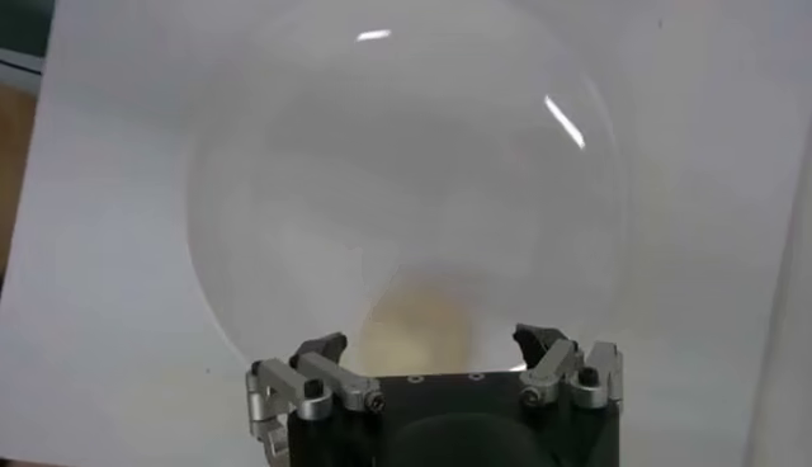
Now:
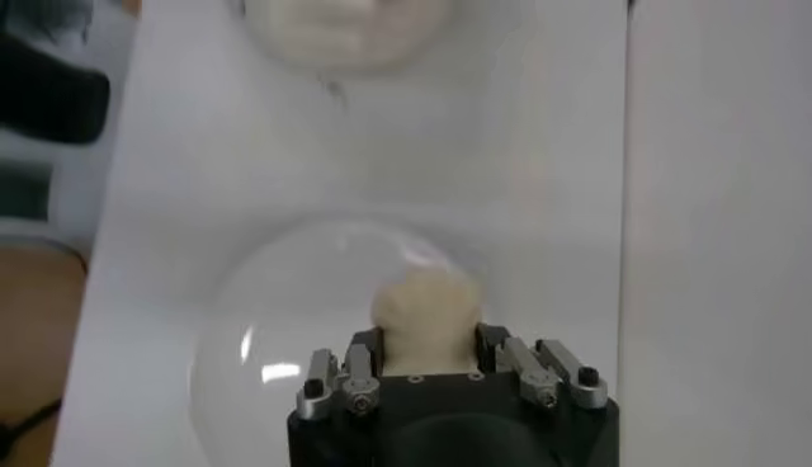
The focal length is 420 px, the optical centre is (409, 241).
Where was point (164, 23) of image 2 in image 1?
out of view
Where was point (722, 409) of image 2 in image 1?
out of view
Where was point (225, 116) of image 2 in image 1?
out of view
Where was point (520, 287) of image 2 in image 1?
[671, 130]
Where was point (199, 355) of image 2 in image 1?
[211, 158]
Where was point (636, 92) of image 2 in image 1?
out of view
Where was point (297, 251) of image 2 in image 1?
[359, 25]
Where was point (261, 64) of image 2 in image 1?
out of view
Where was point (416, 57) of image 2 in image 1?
out of view
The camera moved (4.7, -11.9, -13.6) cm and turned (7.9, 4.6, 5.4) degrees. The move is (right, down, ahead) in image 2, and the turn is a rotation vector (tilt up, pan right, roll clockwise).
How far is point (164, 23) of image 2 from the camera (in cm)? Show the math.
Match in image 1: out of view, so can't triangulate
Depth by eye ~ 44.9 cm
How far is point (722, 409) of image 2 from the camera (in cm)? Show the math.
Match in image 1: out of view, so can't triangulate
Depth by eye ~ 54.6 cm
